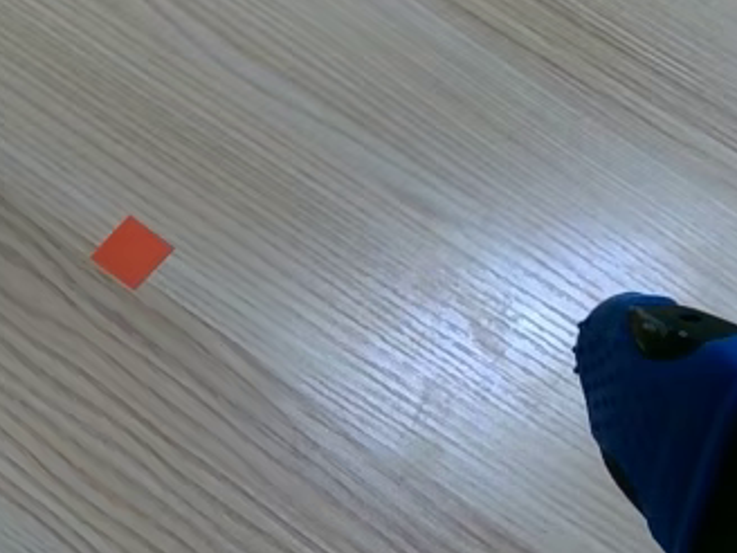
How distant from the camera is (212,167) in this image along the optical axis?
31.0cm

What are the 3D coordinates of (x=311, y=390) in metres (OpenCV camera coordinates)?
(-0.019, 0.038, 0.291)

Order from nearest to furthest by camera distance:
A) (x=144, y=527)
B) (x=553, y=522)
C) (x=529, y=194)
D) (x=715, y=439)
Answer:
(x=715, y=439), (x=144, y=527), (x=553, y=522), (x=529, y=194)

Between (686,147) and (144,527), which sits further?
(686,147)

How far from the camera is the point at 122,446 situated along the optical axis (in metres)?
0.270

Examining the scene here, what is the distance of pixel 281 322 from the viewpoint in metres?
0.297

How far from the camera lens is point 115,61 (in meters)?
0.316

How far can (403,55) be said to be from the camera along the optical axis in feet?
1.133

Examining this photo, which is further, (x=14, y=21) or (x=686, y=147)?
(x=686, y=147)

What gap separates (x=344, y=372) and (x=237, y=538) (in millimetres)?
65

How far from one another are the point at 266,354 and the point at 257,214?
51mm

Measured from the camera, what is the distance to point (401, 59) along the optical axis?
344 millimetres

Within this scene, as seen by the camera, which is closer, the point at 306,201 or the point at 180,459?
the point at 180,459

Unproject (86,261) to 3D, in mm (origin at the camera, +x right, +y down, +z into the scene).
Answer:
(-94, -5, 288)

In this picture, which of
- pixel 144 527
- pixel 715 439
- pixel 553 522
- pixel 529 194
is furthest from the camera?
pixel 529 194

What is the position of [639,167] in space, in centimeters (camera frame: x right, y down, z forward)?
(10.5, -4.2, 35.2)

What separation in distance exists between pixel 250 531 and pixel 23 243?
0.120 meters

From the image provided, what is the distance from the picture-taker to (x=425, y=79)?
0.344 m

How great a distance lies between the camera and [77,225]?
29.1cm

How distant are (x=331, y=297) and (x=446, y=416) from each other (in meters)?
0.056

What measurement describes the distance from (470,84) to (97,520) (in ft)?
0.692

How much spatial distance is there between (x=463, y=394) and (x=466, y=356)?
1.4 centimetres

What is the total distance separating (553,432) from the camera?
306 mm
